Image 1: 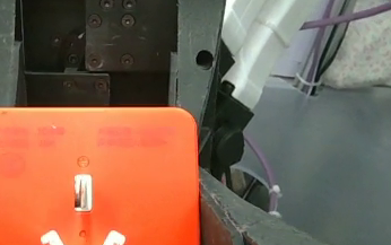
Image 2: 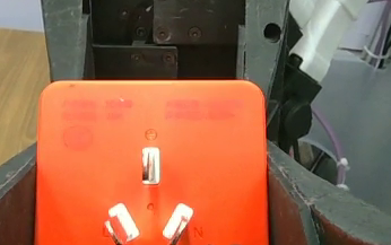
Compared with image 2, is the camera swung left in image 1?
no
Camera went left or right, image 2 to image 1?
right
